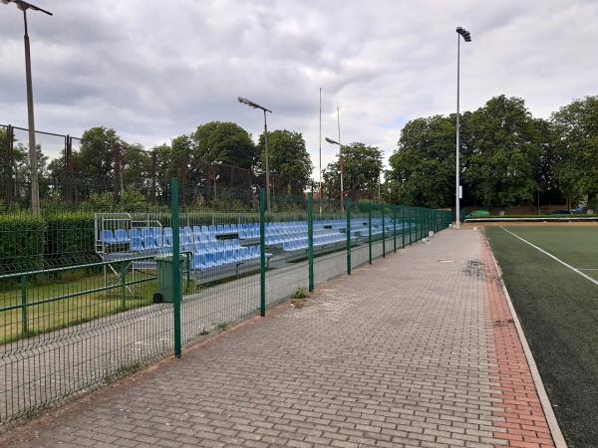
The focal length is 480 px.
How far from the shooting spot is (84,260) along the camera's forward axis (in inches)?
347

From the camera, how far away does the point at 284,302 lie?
9.23m

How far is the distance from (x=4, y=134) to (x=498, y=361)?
11962 mm

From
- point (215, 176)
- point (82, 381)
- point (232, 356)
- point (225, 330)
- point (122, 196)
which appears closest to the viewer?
point (82, 381)

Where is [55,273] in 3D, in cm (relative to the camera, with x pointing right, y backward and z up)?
(-285, -559, -58)

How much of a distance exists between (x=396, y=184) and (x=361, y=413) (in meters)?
69.0

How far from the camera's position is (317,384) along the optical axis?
471 centimetres

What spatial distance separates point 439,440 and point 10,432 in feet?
10.7

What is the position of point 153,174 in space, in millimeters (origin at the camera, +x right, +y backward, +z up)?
(-3296, -10875, 1121)

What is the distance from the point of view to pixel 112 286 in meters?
5.65

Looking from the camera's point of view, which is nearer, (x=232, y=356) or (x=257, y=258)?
(x=232, y=356)

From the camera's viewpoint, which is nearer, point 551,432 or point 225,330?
point 551,432

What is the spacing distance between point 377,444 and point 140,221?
272 inches

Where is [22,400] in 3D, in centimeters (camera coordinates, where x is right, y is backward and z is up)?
(-253, -438, -162)

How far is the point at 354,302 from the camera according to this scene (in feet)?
30.2

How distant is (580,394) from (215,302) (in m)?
5.55

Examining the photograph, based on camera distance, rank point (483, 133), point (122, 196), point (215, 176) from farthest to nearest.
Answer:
point (483, 133) → point (215, 176) → point (122, 196)

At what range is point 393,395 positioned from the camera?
445 centimetres

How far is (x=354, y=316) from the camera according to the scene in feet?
26.1

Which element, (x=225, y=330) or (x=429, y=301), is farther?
(x=429, y=301)

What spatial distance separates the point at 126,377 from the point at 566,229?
47118 millimetres

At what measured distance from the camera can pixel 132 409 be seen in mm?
4137

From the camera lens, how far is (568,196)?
72.2m
